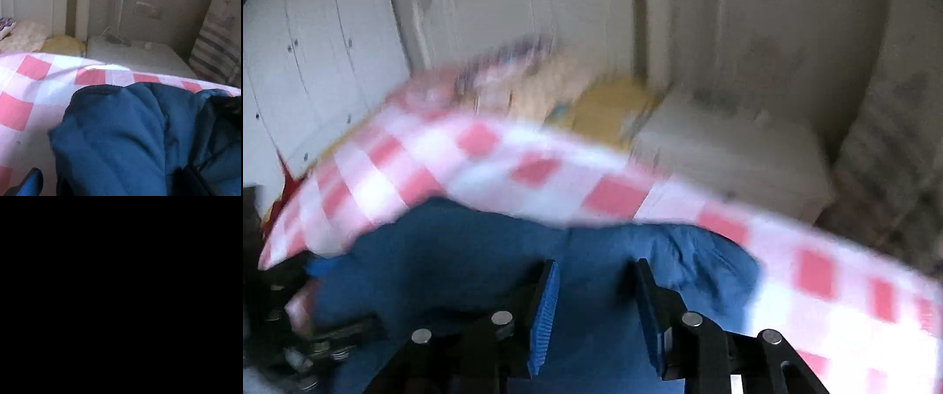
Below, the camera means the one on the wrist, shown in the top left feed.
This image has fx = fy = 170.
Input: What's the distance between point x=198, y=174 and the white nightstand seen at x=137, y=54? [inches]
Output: 31.3 inches
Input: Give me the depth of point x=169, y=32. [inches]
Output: 41.2 inches
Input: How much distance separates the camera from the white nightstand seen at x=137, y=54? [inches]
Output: 33.0 inches
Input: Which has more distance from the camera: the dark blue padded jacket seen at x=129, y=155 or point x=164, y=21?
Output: point x=164, y=21
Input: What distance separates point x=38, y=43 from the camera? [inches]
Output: 27.8 inches
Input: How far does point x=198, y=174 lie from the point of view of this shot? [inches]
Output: 3.6 inches
